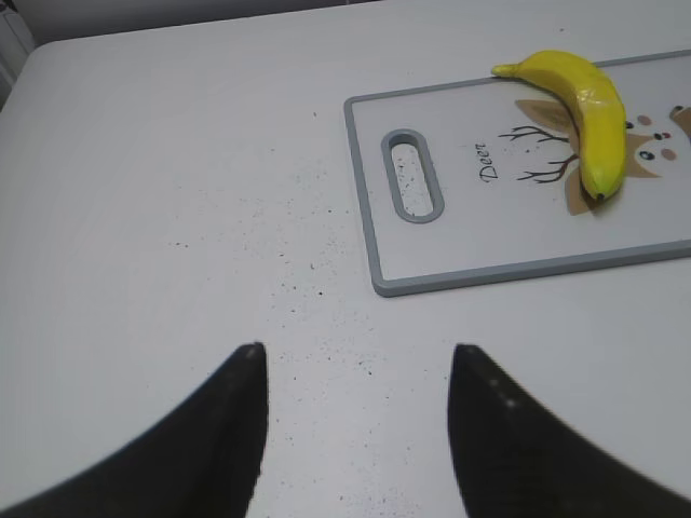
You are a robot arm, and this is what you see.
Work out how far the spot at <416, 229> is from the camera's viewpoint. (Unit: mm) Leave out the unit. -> 407
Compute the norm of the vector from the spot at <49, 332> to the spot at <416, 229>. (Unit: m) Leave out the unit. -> 0.280
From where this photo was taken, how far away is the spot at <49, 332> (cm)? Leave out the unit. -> 38.6
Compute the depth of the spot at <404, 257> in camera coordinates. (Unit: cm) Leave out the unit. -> 39.2
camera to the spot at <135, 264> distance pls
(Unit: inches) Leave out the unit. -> 16.4
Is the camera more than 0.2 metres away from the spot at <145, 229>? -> Yes
